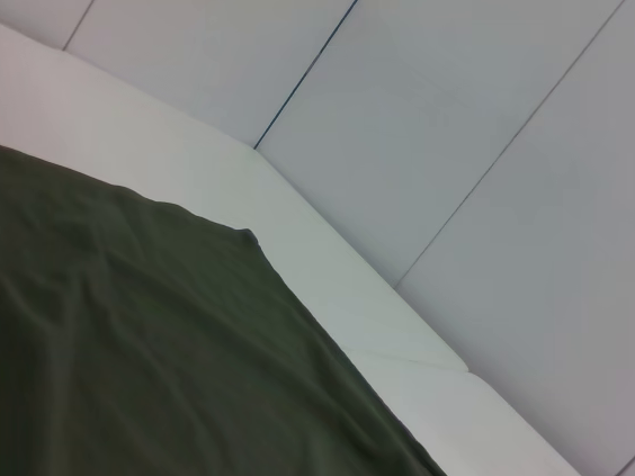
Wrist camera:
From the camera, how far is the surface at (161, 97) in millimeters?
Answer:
1051
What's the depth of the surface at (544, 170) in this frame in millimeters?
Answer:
925
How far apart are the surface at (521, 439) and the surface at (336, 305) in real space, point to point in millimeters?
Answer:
257
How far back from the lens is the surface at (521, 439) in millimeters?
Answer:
767
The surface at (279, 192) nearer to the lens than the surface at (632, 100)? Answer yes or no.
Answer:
no
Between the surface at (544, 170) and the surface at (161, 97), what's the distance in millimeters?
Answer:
569
